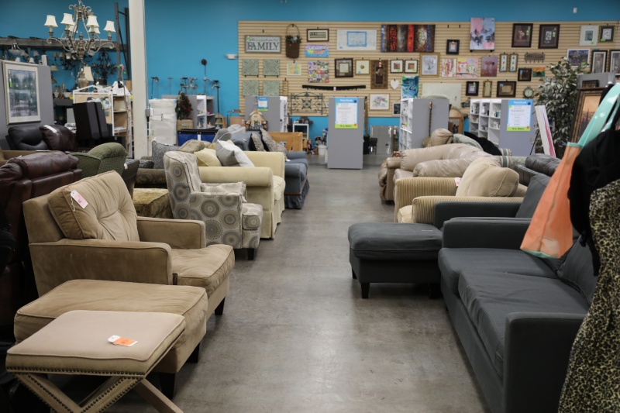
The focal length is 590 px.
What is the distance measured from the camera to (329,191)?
29.6ft

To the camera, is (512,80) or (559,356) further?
(512,80)

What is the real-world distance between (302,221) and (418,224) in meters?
2.58

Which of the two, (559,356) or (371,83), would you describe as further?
(371,83)

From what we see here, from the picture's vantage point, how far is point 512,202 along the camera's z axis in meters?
4.30

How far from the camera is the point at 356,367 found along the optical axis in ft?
10.4

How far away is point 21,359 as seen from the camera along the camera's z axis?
6.91 ft

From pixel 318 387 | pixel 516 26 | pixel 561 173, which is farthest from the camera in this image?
pixel 516 26

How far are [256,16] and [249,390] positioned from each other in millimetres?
13024

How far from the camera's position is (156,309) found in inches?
104

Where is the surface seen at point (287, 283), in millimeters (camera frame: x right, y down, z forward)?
(-180, 612, 4633)

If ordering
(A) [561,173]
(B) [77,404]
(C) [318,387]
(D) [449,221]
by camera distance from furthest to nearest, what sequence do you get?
(D) [449,221] > (C) [318,387] > (B) [77,404] > (A) [561,173]

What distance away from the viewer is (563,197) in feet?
6.15

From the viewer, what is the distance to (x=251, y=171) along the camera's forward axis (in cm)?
577

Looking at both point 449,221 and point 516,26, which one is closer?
point 449,221

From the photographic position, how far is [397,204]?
563 cm

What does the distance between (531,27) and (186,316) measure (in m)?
14.0

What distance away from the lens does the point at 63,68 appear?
1458cm

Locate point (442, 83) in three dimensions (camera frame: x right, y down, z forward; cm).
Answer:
(328, -305, 1455)

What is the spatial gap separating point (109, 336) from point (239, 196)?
2.93 meters

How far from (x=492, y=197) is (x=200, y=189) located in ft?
8.29

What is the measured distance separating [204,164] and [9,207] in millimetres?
3110

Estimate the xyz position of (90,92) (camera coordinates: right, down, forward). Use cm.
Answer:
(-400, -208, 1070)
